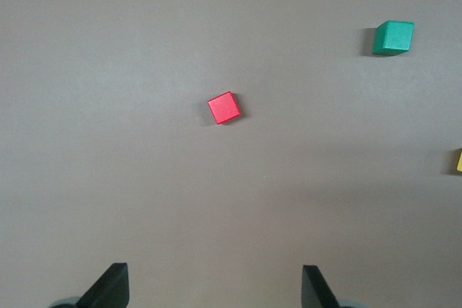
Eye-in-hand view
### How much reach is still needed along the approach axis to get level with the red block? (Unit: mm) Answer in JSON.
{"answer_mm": 417}

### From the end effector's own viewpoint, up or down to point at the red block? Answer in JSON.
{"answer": "up"}

